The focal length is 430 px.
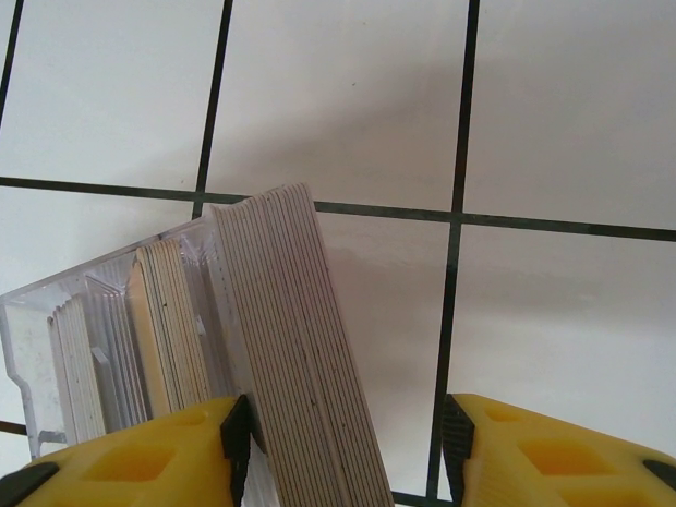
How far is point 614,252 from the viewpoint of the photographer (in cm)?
14.8

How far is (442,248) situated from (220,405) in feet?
0.327

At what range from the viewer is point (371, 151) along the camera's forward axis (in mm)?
164

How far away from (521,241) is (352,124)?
0.076 m

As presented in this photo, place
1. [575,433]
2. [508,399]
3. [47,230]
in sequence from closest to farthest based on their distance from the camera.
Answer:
1. [575,433]
2. [508,399]
3. [47,230]

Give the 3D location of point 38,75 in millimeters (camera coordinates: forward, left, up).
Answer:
(189, 132, 78)

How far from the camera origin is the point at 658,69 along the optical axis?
0.153 metres

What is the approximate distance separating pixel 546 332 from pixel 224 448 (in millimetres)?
117

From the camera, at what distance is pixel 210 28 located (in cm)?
18.0

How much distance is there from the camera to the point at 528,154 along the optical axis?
0.512 feet

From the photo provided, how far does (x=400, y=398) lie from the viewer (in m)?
0.152

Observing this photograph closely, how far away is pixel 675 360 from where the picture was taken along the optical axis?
141 millimetres

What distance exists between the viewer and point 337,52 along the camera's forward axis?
17.1cm

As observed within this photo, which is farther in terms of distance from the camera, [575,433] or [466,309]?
[466,309]

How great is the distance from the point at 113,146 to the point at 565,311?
187mm

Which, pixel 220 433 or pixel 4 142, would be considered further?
pixel 4 142

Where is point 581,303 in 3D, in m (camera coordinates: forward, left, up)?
(0.147, -0.084, -0.017)
